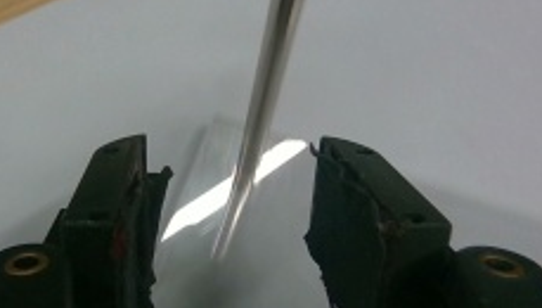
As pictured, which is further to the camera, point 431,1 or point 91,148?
point 431,1

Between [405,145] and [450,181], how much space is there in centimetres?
1.7

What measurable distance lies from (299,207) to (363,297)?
6.6 cm

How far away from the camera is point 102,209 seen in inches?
2.87

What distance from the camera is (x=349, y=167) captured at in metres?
0.093

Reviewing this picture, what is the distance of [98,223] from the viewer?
69 mm

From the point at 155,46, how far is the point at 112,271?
0.384 feet

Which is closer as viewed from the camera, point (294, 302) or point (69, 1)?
point (294, 302)

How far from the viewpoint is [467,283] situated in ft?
0.236

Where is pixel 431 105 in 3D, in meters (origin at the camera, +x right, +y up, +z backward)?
(0.051, 0.016, -0.179)

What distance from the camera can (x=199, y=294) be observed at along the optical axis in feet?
0.426

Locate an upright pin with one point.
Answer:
(261,93)

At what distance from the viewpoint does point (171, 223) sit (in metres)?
0.139

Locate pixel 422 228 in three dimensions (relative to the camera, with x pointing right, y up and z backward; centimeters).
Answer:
(2.1, -1.0, -7.6)

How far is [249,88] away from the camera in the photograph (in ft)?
0.558

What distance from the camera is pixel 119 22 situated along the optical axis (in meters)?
0.177

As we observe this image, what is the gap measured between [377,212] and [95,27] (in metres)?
0.132

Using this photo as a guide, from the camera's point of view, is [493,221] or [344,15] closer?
[493,221]
